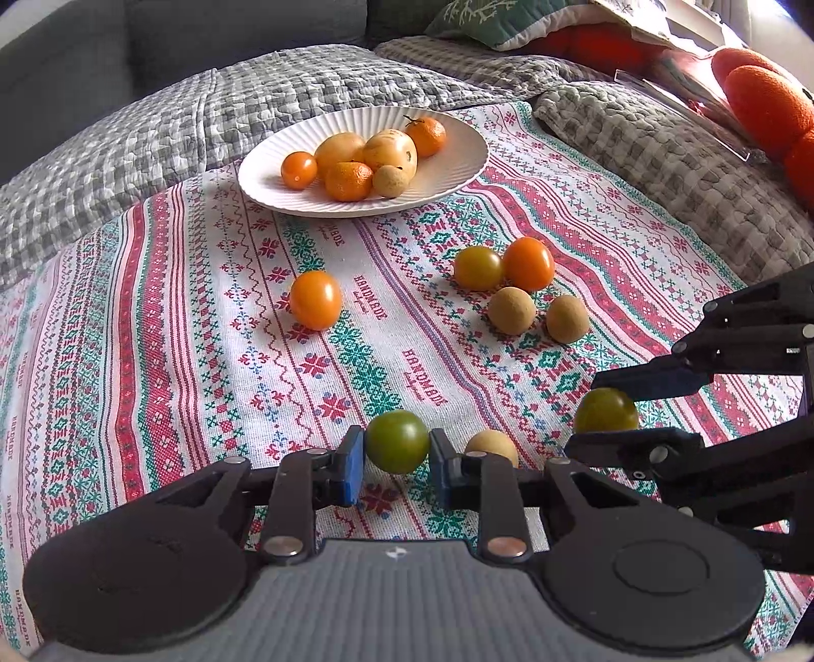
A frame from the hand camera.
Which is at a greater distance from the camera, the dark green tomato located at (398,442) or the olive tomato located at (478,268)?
The olive tomato
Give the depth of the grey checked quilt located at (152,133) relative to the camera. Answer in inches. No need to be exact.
About 13 in
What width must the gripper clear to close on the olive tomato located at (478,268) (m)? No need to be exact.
About 0.03 m
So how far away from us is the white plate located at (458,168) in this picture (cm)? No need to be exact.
About 28 cm
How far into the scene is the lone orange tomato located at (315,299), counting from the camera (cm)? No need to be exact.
About 21 cm
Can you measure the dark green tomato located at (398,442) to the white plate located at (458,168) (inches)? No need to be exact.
About 9 in
